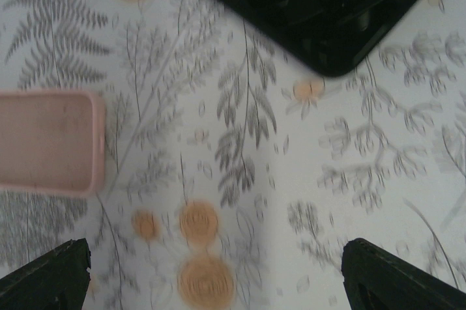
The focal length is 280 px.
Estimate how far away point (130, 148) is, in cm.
19.5
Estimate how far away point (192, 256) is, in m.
0.18
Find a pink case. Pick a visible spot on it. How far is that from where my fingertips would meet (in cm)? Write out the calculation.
Where the fingertips would meet: pixel (215, 254), depth ≈ 9.5 cm
Pink case: pixel (32, 150), depth ≈ 21.5 cm
Ahead = object depth − fingertip depth = 21.5 − 9.5 = 12.0 cm
Right of the fingertips ≈ -13.8 cm
Down from the fingertips ≈ -3.6 cm
Distance = √(ahead² + right² + down²) = √(12.0² + (-13.8)² + (-3.6)²) = 18.6 cm
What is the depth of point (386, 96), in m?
0.15
